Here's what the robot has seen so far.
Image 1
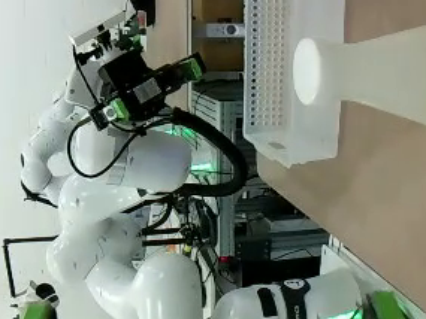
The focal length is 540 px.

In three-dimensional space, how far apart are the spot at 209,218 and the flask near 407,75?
1831 mm

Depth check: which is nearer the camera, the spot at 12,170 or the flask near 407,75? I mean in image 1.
the flask near 407,75

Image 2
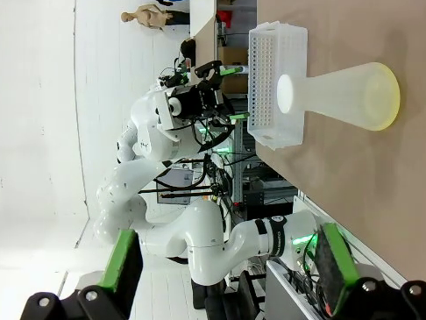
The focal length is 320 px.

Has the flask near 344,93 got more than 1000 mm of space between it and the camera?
no

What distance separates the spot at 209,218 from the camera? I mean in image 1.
2175 mm

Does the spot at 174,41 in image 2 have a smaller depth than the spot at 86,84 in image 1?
no

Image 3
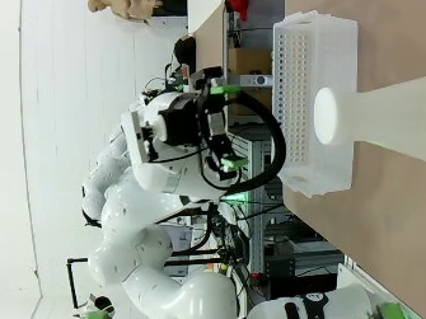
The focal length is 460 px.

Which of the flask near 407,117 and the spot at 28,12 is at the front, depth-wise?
the flask near 407,117

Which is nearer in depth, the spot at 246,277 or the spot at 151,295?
the spot at 151,295

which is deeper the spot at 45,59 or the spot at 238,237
the spot at 45,59

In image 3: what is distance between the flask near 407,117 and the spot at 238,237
1891 mm

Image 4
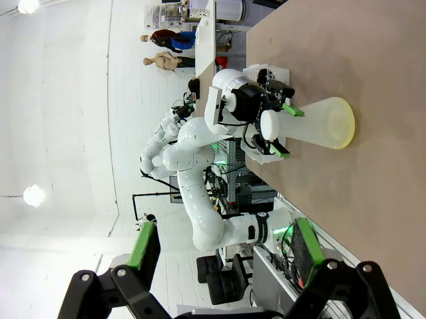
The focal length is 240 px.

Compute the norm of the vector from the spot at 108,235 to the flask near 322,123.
4770 mm

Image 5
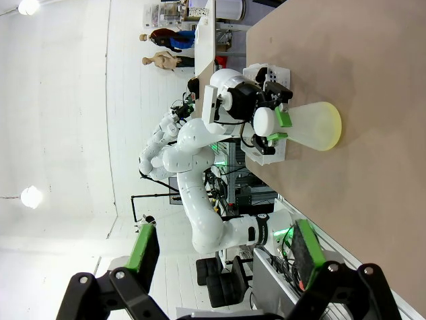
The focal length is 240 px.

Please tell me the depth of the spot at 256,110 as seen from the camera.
485 mm

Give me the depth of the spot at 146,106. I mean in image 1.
658 mm

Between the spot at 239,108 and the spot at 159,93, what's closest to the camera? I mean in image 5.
the spot at 239,108

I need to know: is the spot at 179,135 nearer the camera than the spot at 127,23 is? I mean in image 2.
yes

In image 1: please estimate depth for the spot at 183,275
881 mm

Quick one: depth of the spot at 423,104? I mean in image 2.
353 mm

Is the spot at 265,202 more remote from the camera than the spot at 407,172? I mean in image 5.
yes

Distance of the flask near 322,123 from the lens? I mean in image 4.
399 mm

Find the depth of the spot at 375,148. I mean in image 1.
631 mm

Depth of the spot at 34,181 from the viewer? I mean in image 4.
4534 mm

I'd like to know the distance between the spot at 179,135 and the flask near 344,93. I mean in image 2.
367 mm

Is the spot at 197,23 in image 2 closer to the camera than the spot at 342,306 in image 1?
no

